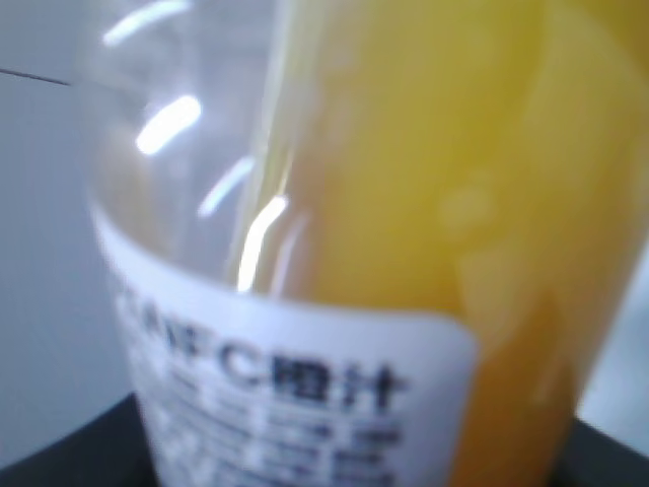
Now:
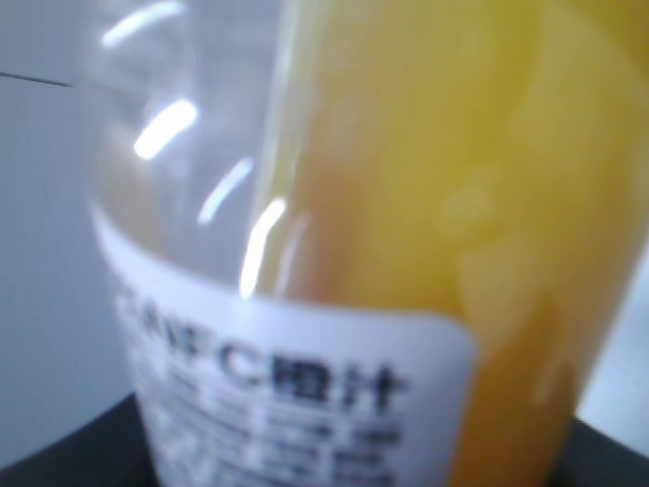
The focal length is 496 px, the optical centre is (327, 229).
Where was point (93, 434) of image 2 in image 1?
on the gripper
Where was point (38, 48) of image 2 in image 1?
[16, 40]
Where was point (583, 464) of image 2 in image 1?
on the gripper
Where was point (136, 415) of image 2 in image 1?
on the gripper
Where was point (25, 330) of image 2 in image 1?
out of view
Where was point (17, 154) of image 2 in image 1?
out of view
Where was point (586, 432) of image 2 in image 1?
on the gripper
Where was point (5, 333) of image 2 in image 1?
out of view
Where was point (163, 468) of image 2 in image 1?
on the gripper
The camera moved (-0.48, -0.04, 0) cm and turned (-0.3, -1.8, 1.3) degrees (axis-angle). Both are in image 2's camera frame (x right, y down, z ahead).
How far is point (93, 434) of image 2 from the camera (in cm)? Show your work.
In image 1: it moves with the camera, so can't triangulate
Depth: about 7.3 cm
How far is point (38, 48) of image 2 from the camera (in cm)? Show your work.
In image 1: (16, 40)
Lens distortion: small
Corrected for the turn = (16, 40) rotated by (0.3, 1.8, -1.3) degrees = (33, 47)
Disparity in x = 33 - 38 = -5 px, too small to triangulate
Depth: about 47.6 cm
